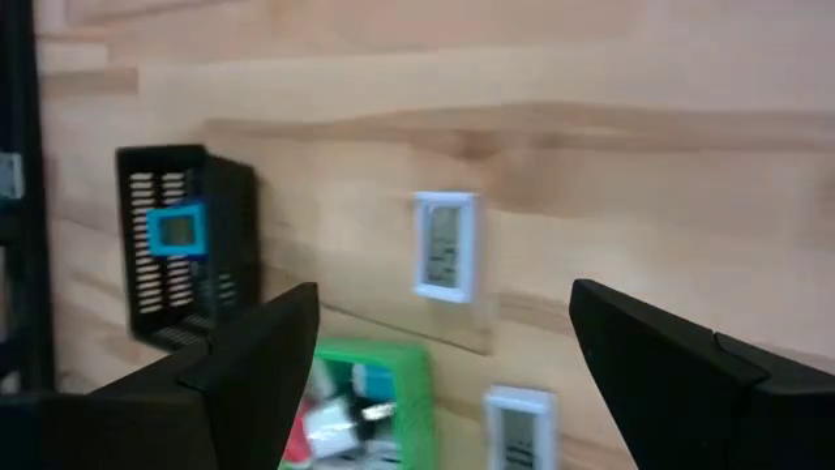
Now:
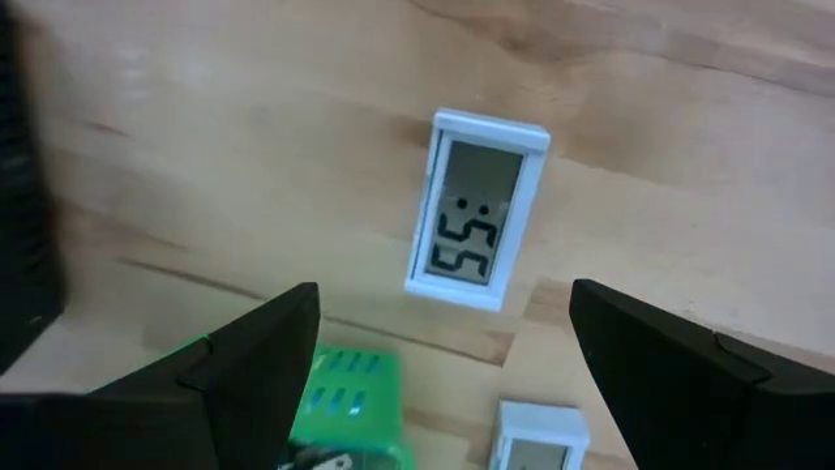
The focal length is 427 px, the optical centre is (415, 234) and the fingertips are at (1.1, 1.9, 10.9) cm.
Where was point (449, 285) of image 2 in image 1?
[435, 288]
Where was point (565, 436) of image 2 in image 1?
[533, 406]
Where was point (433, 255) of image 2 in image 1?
[428, 273]
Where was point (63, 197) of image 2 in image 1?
[265, 263]
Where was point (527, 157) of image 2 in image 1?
[461, 209]
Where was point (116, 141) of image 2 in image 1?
[287, 230]
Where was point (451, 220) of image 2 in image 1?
[435, 250]
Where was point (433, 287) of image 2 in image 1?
[427, 290]
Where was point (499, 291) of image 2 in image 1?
[465, 291]
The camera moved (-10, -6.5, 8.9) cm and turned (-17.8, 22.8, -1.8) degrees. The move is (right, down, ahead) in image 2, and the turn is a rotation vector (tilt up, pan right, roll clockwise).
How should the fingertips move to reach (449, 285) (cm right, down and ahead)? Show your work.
Same point in image 1: (435, 288)
Lens distortion: small
Corrected for the turn = (435, 288) rotated by (17.8, -22.8, 1.8) degrees = (257, 149)
Parallax in x = 257 − 449 = -192 px
Pixels from centre = 257 − 415 = -158 px
Depth = (focal length × move right − pixels from centre × move ahead) / parallax = (427 × (-10) − (-158) × 8.9) / (-192) = (-4270 − (-1406.2)) / (-192) = -2863.8 / (-192) = 14.9 cm
Right of the camera = (x − centre x) × depth / focal length = (449 − 415) × 14.9 / 427 = 1.2 cm
Down from the camera = (y − centre y) × depth / focal length = (285 − 234) × 14.9 / 427 = 1.8 cm
Offset = (right, down, depth) − fingertips = (1.2, 1.8, 14.9) − (1.1, 1.9, 10.9) = (0.1, -0.1, 4.0) cm
Between the fingers? no
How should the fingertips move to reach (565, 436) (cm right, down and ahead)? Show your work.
Same point in image 1: (533, 406)
Lens distortion: small
Corrected for the turn = (533, 406) rotated by (17.8, -22.8, 1.8) degrees = (354, 262)
Parallax in x = 354 − 565 = -211 px
Pixels from centre = 354 − 415 = -61 px
Depth = (focal length × move right − pixels from centre × move ahead) / parallax = (427 × (-10) − (-61) × 8.9) / (-211) = (-4270 − (-542.9)) / (-211) = -3727.1 / (-211) = 17.7 cm
Right of the camera ≈ 6.3 cm
Down from the camera ≈ 8.5 cm
Offset = (right, down, depth) − fingertips = (6.3, 8.5, 17.7) − (1.1, 1.9, 10.9) = (5.2, 6.6, 6.8) cm
Between the fingers? no
